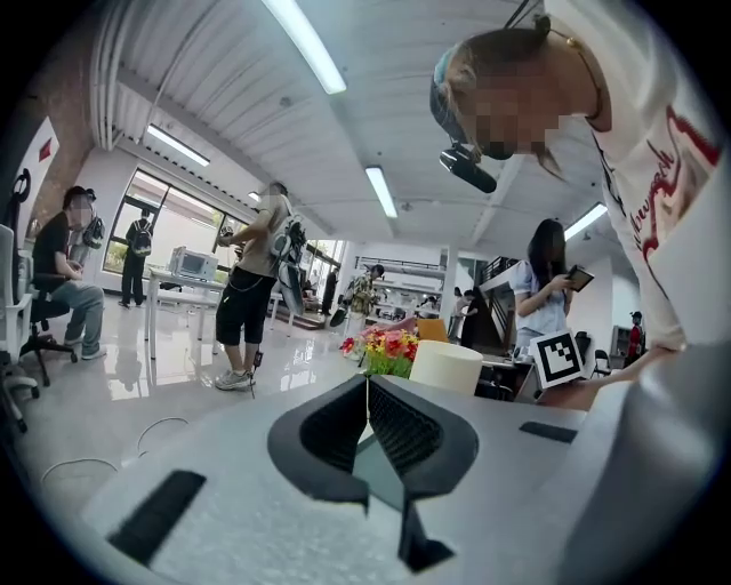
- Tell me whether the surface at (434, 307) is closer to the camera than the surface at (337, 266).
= yes
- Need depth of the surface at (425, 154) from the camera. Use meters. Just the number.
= 1.82
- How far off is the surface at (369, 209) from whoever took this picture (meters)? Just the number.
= 3.52
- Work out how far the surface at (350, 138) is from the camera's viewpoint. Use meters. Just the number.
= 1.62
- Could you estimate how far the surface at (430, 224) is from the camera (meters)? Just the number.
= 3.54
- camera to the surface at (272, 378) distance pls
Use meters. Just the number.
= 1.64
